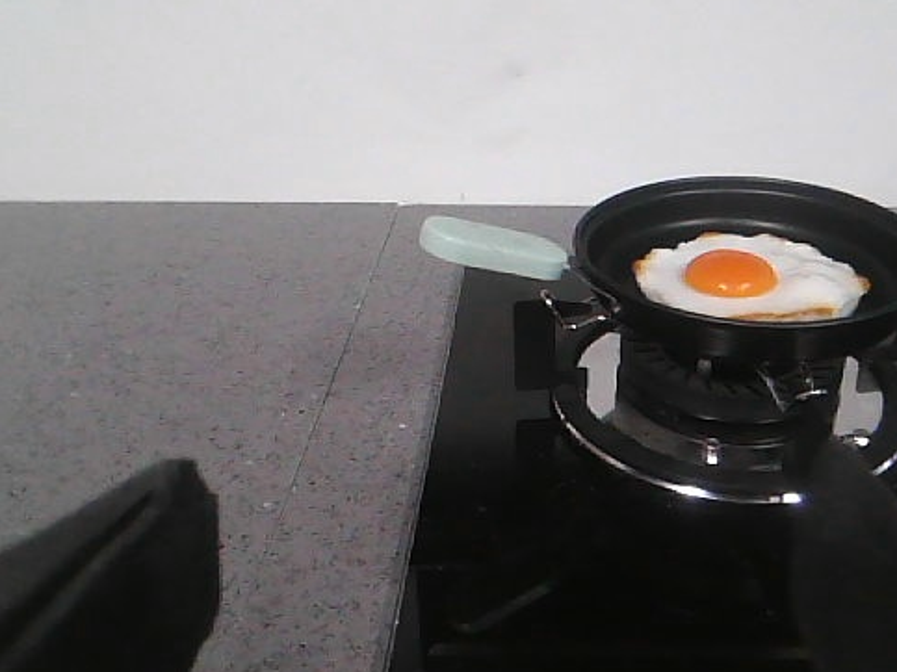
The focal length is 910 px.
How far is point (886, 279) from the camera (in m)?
0.427
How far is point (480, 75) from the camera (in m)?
0.661
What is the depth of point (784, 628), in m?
0.337
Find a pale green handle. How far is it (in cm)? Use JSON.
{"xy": [480, 245], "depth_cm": 36.7}
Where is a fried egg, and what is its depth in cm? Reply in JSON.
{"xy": [719, 273], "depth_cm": 42.9}
